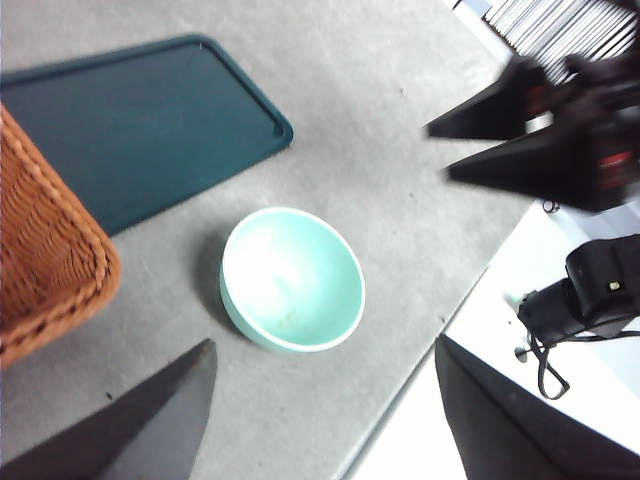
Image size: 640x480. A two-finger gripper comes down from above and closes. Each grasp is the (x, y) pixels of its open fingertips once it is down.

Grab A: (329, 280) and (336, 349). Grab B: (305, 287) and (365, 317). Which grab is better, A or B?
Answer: B

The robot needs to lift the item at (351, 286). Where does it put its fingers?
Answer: [[296, 288], [366, 339]]

